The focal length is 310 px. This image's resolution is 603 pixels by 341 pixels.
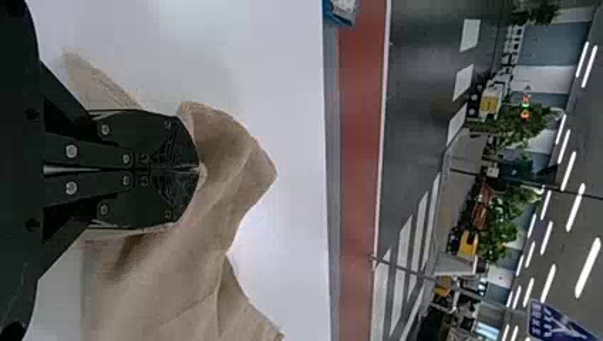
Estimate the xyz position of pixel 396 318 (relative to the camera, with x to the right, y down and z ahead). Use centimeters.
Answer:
(163.3, 259.5, 529.7)

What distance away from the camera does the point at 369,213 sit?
3.33 m

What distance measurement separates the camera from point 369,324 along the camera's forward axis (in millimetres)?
4093

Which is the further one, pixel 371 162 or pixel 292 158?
pixel 371 162

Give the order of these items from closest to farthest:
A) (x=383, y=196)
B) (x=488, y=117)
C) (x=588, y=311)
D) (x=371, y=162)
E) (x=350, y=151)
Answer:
(x=350, y=151)
(x=371, y=162)
(x=383, y=196)
(x=588, y=311)
(x=488, y=117)

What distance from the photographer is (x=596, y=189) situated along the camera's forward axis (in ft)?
19.91

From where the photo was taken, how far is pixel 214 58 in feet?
1.18

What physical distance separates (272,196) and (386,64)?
9.104 ft

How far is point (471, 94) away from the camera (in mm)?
8009

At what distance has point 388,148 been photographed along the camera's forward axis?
135.93 inches

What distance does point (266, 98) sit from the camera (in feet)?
1.46

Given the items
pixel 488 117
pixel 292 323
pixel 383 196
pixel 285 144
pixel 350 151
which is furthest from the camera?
pixel 488 117

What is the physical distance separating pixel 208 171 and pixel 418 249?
6190 millimetres

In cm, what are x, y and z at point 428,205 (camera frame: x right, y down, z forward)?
(244.3, 69.5, 590.6)

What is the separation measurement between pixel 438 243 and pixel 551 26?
1009.2 cm

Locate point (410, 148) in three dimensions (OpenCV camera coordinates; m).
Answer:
(1.478, -0.283, 4.187)

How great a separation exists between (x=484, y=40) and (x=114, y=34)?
31.661 feet

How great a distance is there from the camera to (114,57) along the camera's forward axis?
27.3 cm

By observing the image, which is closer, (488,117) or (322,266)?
(322,266)

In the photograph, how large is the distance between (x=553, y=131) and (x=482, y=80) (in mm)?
3565

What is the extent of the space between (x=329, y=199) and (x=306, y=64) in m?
2.02

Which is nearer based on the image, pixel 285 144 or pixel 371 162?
pixel 285 144

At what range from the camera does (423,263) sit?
646.8cm
